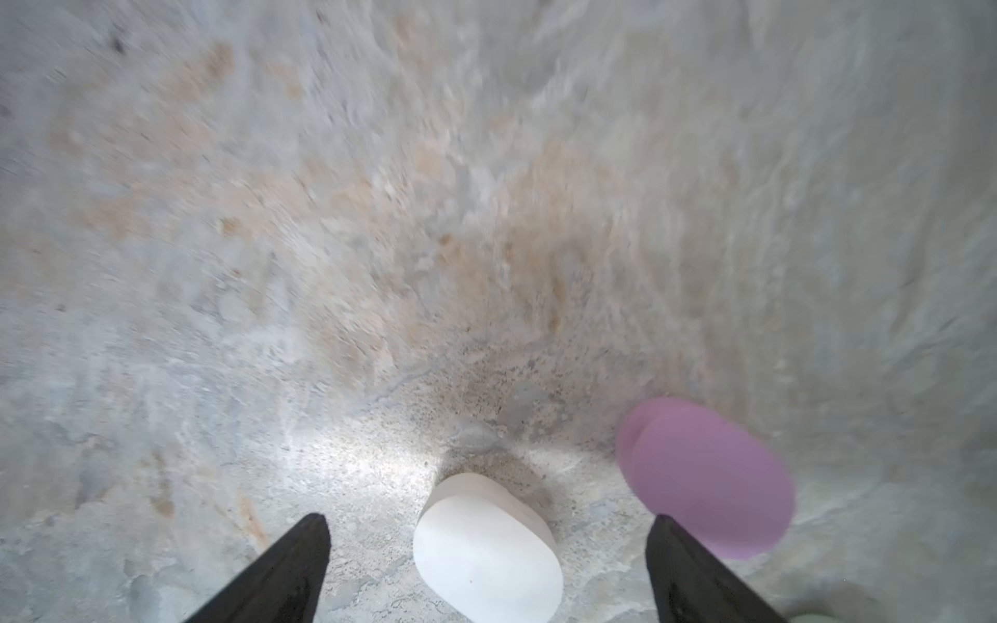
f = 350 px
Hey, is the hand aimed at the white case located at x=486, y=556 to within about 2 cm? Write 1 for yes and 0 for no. 0
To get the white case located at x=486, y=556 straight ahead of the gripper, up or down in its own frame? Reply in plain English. To aim directly at the white case located at x=486, y=556, the end effector must shift, in its own frame, down.
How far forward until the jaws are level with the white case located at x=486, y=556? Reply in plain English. To be level with the white case located at x=486, y=556, the gripper must still advance 0.9 in.
